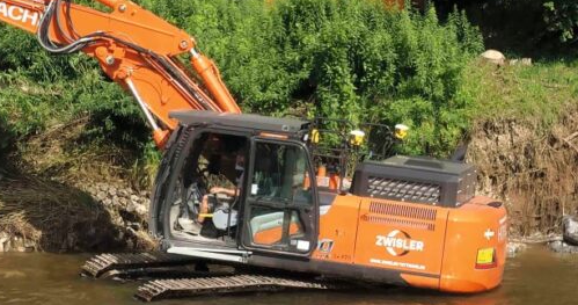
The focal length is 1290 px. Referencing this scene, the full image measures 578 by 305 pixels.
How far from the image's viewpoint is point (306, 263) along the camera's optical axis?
1358 cm

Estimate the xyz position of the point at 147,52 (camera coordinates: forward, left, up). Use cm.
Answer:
(1432, 158, 111)

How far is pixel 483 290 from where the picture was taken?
13.8 metres

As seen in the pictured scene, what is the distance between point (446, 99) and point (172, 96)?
5.27 metres

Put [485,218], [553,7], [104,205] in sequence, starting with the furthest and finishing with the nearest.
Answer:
[553,7] → [104,205] → [485,218]

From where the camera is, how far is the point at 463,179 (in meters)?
13.6

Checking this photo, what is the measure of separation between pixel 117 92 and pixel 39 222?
225 cm

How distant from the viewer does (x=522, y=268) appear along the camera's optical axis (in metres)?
15.7

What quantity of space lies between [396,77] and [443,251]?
556 cm

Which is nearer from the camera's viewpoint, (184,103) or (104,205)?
(184,103)

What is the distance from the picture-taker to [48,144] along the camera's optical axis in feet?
59.0

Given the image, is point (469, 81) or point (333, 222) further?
point (469, 81)

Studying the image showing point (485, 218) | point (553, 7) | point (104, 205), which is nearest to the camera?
point (485, 218)

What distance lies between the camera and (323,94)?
18394mm

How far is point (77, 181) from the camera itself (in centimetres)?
1755

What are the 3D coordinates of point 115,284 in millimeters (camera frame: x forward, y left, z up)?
(14381, 1933, -1467)

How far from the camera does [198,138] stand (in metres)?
13.7

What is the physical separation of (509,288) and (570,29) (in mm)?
7344

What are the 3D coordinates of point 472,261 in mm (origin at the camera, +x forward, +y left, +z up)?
(13440, -1897, -1127)

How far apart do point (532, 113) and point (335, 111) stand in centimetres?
283

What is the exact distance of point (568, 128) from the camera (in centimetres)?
1834

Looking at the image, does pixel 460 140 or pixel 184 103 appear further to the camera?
pixel 460 140

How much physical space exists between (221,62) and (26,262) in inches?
178
